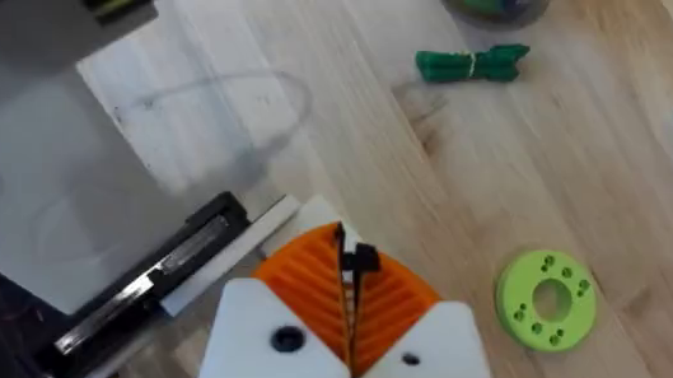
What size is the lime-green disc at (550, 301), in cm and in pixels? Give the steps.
True size ≈ 9.1 cm
Endpoints: (496, 301), (596, 301)
Apparent size = 596 - 496 = 100 px
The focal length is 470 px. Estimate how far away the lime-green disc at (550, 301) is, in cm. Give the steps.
Depth = focal length × true size / apparent size = 470 × 9.1 / 100 = 42.8 cm
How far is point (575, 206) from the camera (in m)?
0.443
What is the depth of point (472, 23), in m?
0.454
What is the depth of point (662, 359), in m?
0.436
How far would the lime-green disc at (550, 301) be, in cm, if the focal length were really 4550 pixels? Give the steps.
Depth = focal length × true size / apparent size = 4550 × 9.1 / 100 = 414.1 cm
